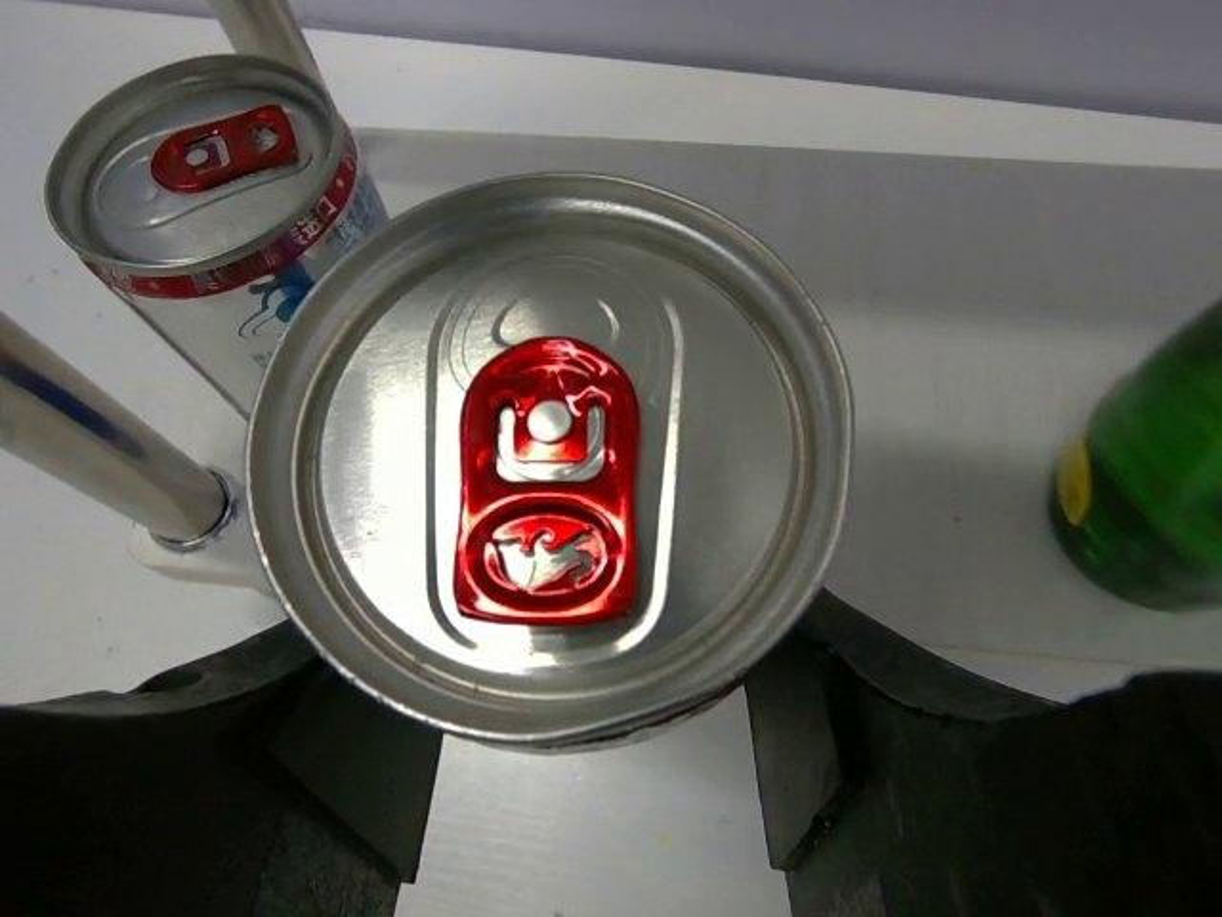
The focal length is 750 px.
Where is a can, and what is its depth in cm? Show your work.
Location: (210, 190)
Endpoints: (129, 303), (326, 93)
Size in the image = √((326 - 129)² + (303 - 93)²) = 288 px
Physical size ≈ 4.9 cm
Depth = focal length × physical size / size in the image = 750 × 4.9 / 288 = 12.8 cm
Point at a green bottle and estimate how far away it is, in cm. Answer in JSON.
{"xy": [1135, 507], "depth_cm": 19.1}
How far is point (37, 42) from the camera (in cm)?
44.3
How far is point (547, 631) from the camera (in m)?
0.07
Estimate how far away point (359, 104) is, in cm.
40.8
